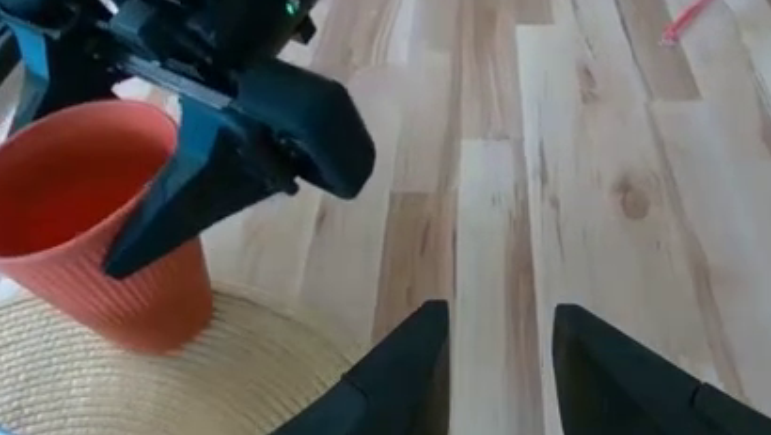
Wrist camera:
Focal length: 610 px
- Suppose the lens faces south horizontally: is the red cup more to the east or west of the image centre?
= east
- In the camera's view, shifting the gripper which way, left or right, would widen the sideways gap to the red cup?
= right
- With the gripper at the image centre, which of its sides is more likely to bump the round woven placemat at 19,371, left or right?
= left
